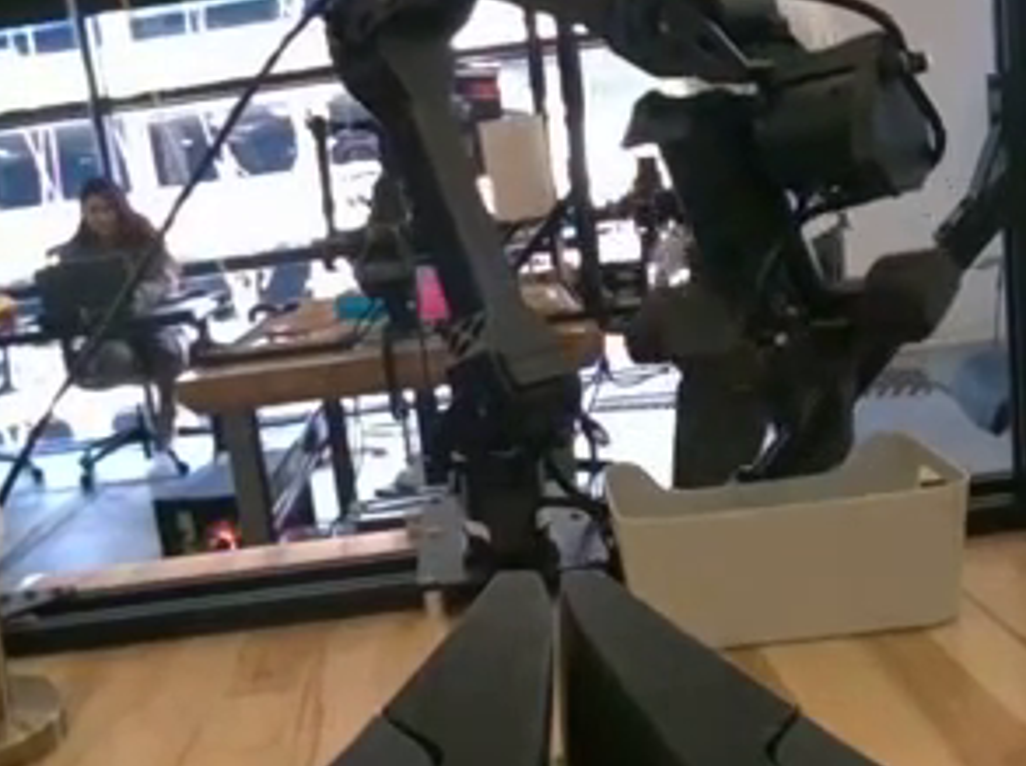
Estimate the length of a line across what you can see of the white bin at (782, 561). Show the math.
True size ~ 18.2 cm
Edges: (625, 561), (963, 524)
Apparent size = sqrt((963 - 625)**2 + (561 - 524)**2) = 340 px
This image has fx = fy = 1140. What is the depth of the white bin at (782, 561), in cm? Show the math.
Distance = focal length * true size / apparent size = 1140 * 18.2 / 340 = 61.0 cm
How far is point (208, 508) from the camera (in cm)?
270.3
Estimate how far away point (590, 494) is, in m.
0.799
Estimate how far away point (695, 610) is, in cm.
63.3
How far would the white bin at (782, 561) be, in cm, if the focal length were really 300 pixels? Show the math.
Distance = focal length * true size / apparent size = 300 * 18.2 / 340 = 16.1 cm
